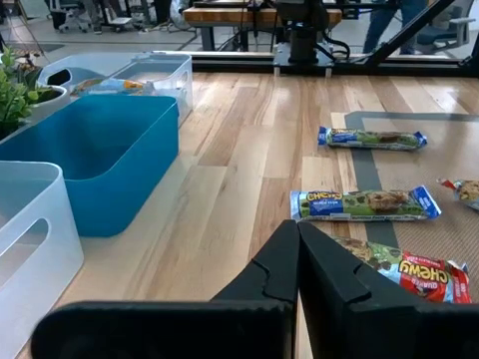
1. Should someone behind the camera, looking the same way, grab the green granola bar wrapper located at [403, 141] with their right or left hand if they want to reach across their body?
Left.
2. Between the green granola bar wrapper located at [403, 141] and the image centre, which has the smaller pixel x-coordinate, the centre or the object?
The centre.
